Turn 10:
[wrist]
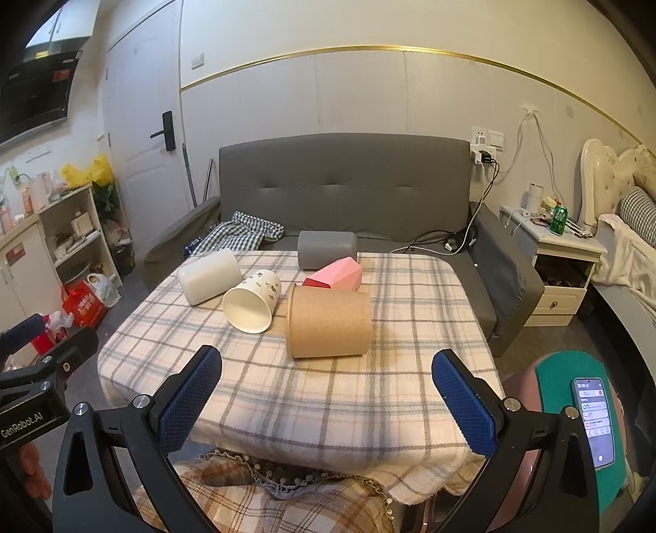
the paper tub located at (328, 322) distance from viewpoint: 25 cm
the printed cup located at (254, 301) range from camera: 32 cm
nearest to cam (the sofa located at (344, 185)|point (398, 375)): Point (398, 375)
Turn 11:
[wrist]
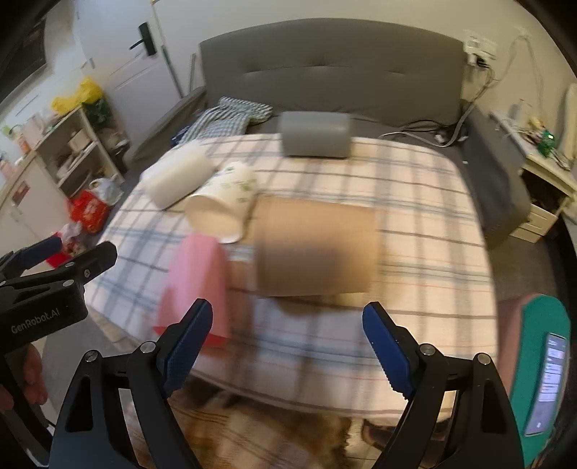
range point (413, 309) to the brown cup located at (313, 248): 12 cm
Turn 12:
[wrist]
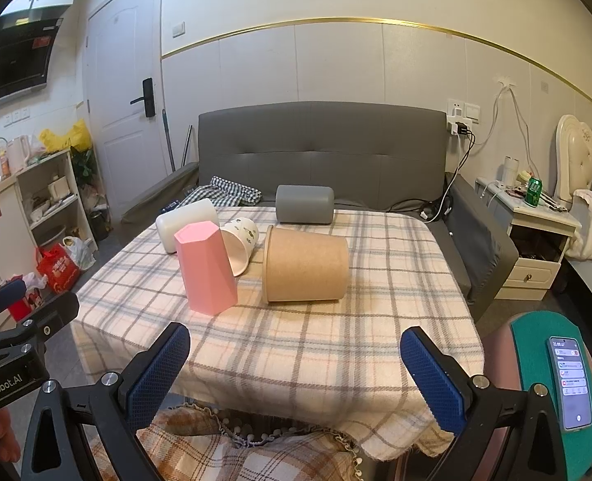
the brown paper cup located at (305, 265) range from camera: 25 cm
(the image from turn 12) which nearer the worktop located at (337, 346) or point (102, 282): The worktop located at (337, 346)
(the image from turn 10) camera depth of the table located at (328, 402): 24 cm
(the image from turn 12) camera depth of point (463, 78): 78 cm
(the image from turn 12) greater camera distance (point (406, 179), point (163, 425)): Point (406, 179)
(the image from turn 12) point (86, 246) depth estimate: 130 cm
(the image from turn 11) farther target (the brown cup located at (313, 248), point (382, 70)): Point (382, 70)
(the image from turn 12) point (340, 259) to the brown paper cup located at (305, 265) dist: 4 cm
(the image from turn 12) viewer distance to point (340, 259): 26 cm
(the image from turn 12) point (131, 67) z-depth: 108 cm
